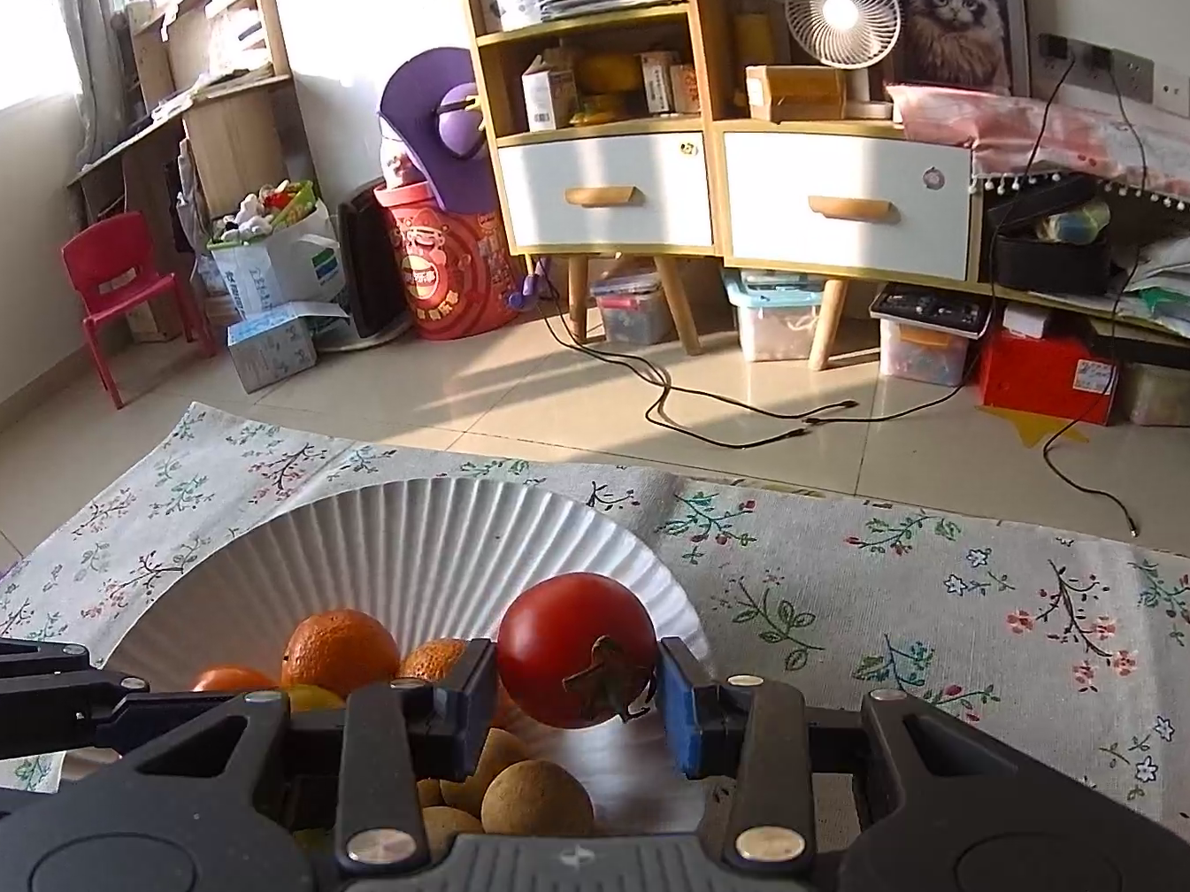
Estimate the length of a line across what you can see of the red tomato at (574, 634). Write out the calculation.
Physical size ~ 3.3 cm
Edges: (565, 573), (589, 726)
Size in the image = sqrt((589 - 565)**2 + (726 - 573)**2) = 155 px
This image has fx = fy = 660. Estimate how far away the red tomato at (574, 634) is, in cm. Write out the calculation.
Depth = focal length * physical size / size in the image = 660 * 3.3 / 155 = 14.1 cm
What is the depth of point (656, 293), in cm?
109.4
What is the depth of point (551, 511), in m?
0.227
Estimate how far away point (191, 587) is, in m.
0.223
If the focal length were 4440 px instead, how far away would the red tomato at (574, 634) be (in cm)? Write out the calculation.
Depth = focal length * physical size / size in the image = 4440 * 3.3 / 155 = 94.5 cm
